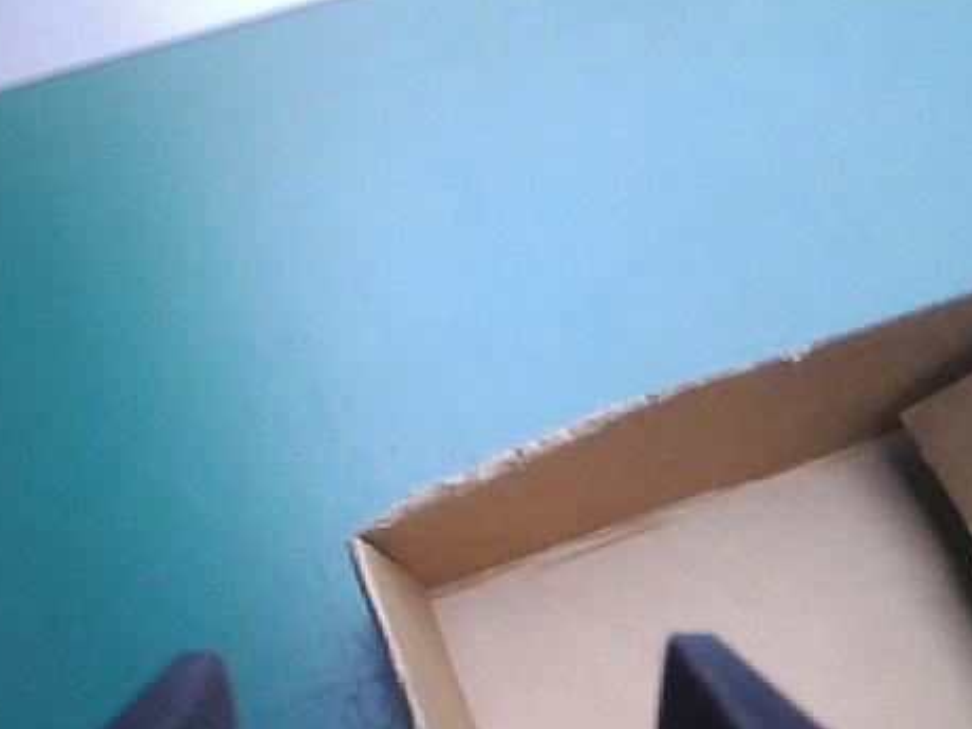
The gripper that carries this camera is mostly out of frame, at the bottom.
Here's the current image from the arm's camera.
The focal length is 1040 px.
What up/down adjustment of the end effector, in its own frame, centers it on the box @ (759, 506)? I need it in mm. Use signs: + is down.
104
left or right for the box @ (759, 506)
right
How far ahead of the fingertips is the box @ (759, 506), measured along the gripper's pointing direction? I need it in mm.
291
